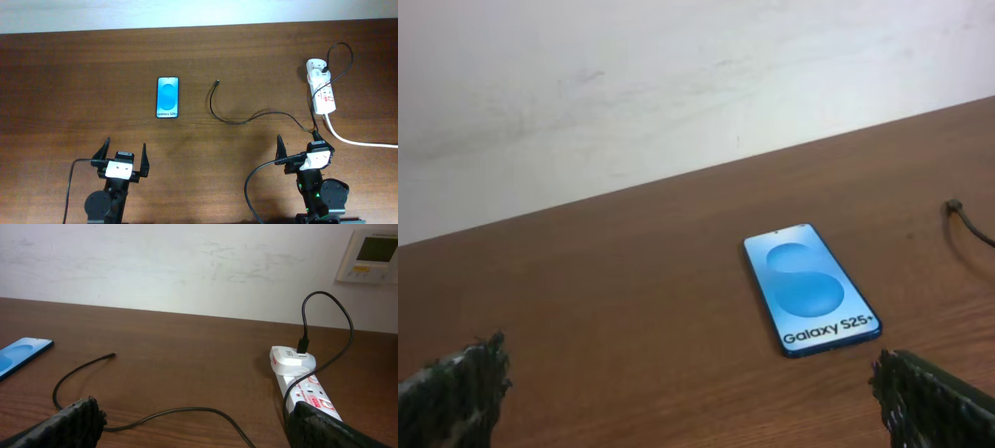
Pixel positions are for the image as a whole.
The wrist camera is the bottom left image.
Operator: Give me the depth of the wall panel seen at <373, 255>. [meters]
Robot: 0.503 m
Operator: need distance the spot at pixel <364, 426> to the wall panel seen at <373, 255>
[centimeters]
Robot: 43.7 cm
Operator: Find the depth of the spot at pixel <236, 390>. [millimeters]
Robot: 350 mm
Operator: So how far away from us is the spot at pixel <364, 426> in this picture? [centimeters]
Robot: 30.1 cm
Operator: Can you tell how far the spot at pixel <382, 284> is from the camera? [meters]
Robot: 0.541 m
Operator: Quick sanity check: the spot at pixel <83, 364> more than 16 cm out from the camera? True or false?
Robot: true
